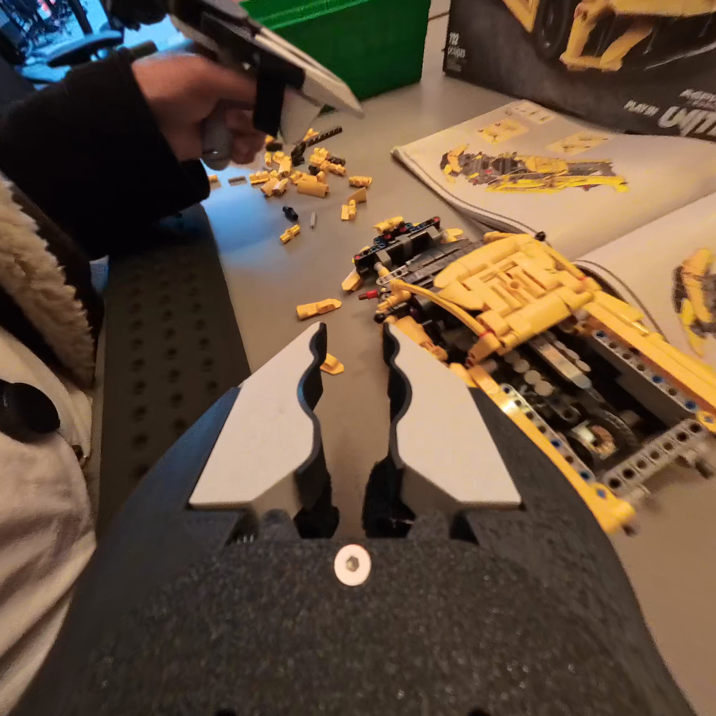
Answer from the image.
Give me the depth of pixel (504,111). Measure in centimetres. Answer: 38.4cm, roughly.
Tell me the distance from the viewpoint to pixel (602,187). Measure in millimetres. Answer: Roughly 252mm from the viewpoint.
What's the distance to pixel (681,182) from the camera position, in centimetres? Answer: I'd estimate 24.4cm.
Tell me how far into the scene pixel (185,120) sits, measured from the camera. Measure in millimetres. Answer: It's 255mm away.
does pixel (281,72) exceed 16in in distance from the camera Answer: No
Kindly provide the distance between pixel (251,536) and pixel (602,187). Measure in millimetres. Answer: 346mm
